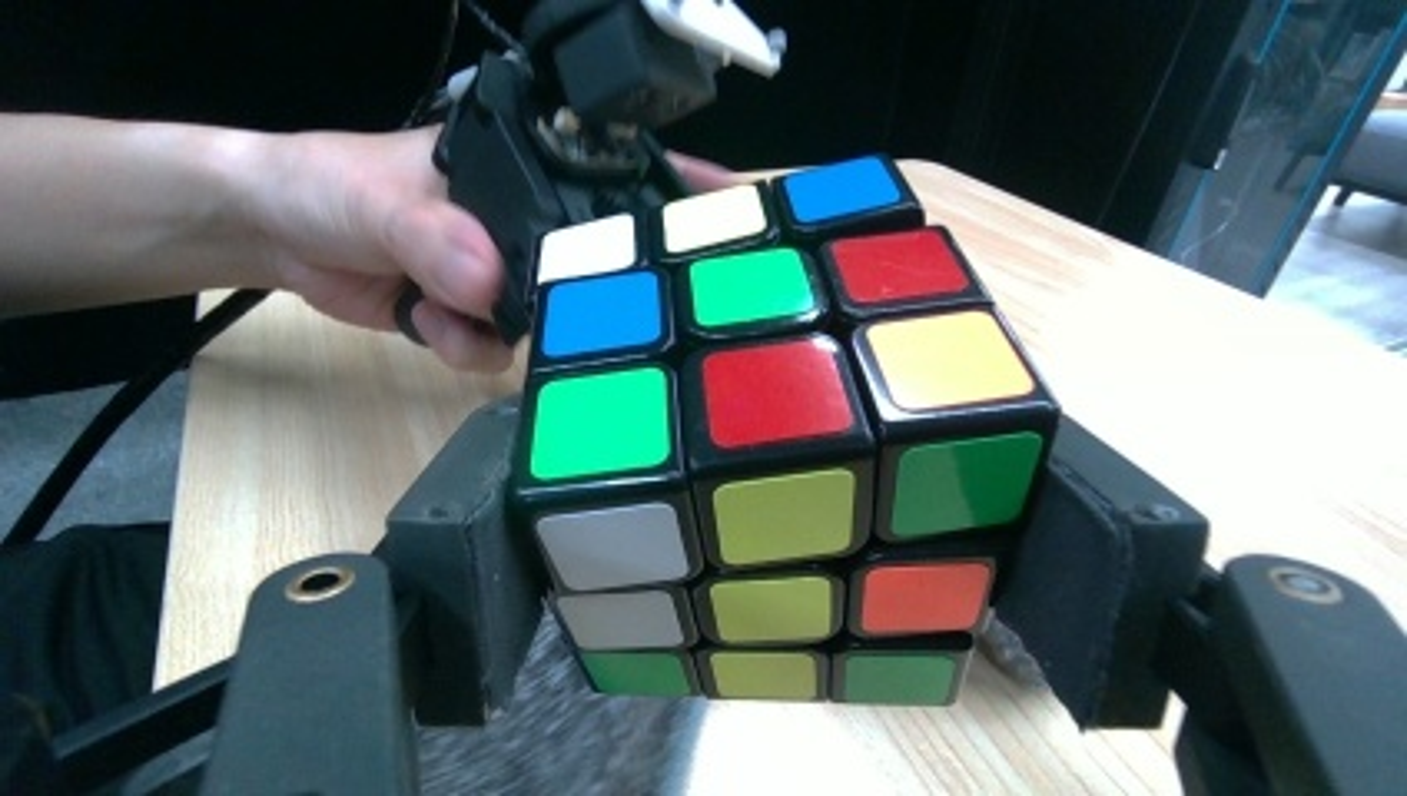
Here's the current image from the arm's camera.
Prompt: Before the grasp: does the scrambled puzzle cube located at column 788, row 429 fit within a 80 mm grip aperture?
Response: yes

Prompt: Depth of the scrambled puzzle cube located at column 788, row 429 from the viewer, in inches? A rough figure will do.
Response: 3 in from the camera.

